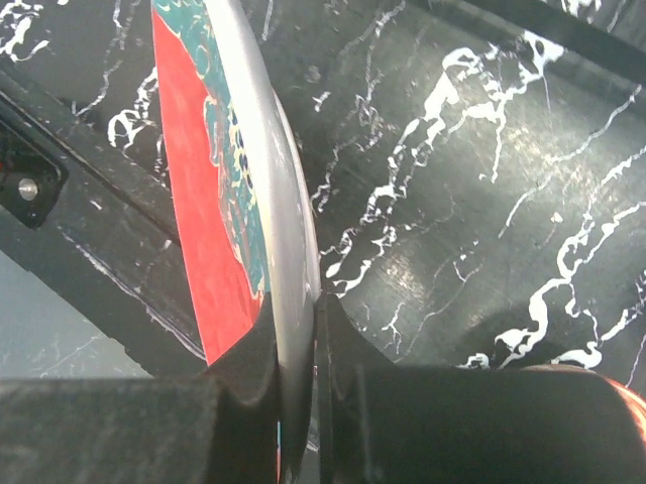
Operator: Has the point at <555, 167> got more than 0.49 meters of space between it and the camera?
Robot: No
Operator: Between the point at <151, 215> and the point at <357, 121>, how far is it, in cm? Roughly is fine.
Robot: It's about 19 centimeters.
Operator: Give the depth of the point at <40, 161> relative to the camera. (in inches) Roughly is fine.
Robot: The point at <40, 161> sits about 15 inches away.
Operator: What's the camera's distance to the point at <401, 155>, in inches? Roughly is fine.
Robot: Looks like 12 inches.
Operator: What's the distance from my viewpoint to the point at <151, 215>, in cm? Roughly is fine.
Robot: 38 centimeters or so.
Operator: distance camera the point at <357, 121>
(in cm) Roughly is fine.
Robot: Close to 32 centimeters.
